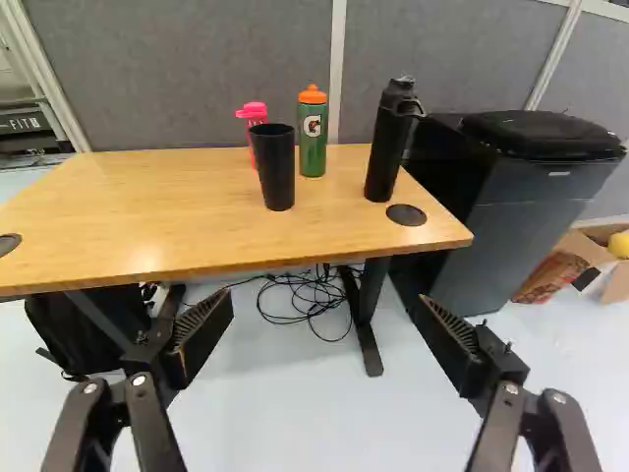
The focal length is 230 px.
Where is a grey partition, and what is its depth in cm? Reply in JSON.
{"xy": [196, 80], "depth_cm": 73.1}
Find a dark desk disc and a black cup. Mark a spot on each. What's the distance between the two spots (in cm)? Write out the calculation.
Dark desk disc: pixel (405, 214), depth: about 55.0 cm
Black cup: pixel (274, 167), depth: about 46.9 cm
Offset across the image: about 30.2 cm
Depth offset = 55.0 - 46.9 = 8.1 cm
Distance = sqrt(offset across the image^2 + depth offset^2) = sqrt(30.2^2 + 8.1^2) = 31.3 cm
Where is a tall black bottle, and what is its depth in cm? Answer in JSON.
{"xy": [389, 142], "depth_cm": 49.0}
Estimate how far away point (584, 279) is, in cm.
121.6
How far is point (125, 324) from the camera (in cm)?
75.9
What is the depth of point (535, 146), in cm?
58.6
